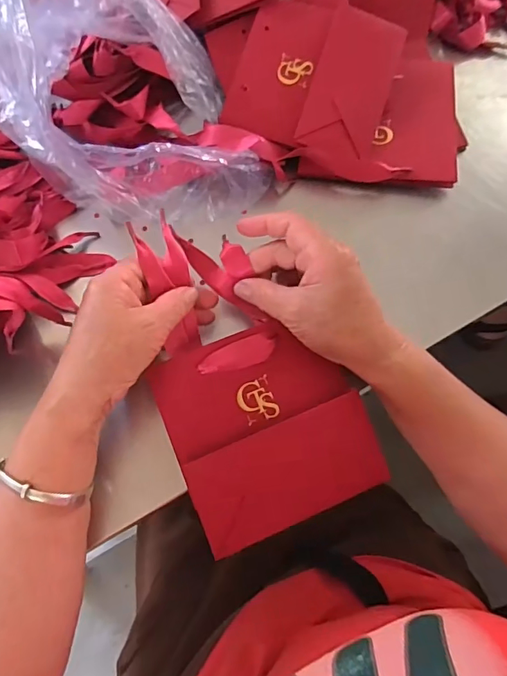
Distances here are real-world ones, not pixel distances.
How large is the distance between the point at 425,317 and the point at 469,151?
17.8cm

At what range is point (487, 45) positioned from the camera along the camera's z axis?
1.645ft

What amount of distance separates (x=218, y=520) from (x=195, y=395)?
0.09m

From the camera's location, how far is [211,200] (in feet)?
1.35

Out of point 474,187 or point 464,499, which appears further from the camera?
point 474,187

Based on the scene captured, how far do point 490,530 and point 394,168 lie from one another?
29.7 cm

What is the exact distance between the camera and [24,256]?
13.23 inches

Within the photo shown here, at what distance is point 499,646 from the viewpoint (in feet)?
0.87

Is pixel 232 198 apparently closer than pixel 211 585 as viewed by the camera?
Yes

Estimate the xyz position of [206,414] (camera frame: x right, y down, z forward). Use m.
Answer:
(-0.036, 0.054, 0.337)

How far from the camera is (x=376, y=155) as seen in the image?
1.401 ft

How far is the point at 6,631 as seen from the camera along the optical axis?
251mm

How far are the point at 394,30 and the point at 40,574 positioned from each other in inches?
20.58

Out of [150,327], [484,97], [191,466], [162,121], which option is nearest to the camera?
[150,327]

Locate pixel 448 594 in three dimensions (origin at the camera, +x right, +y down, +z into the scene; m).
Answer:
(0.162, 0.216, 0.434)

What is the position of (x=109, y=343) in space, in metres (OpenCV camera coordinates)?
(-0.089, 0.002, 0.274)

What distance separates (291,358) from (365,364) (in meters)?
0.06

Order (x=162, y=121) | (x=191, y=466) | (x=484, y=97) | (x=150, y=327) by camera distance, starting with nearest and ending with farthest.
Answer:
(x=150, y=327), (x=191, y=466), (x=162, y=121), (x=484, y=97)

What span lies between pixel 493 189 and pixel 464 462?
0.26 m

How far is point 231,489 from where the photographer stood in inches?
13.25

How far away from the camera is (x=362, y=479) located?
35.0 cm

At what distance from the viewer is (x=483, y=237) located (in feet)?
1.40

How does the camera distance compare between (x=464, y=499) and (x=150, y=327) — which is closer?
(x=150, y=327)
